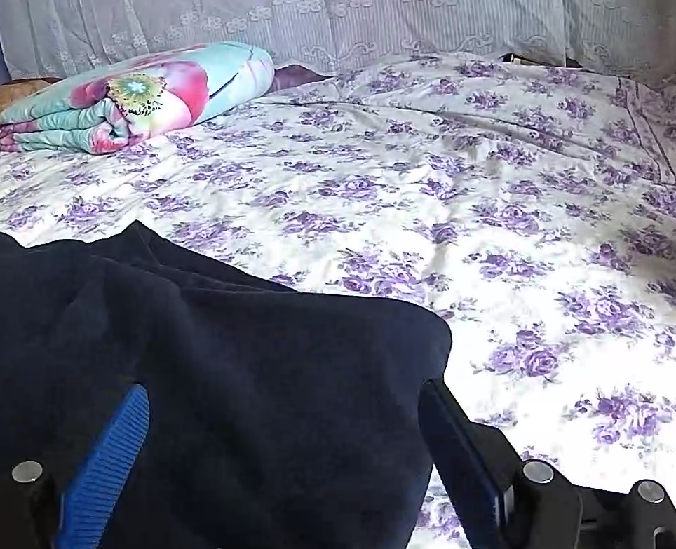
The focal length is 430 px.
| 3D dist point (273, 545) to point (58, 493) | 0.081 meters. |
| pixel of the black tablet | Black tablet not found. |
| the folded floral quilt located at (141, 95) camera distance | 0.535 meters. |
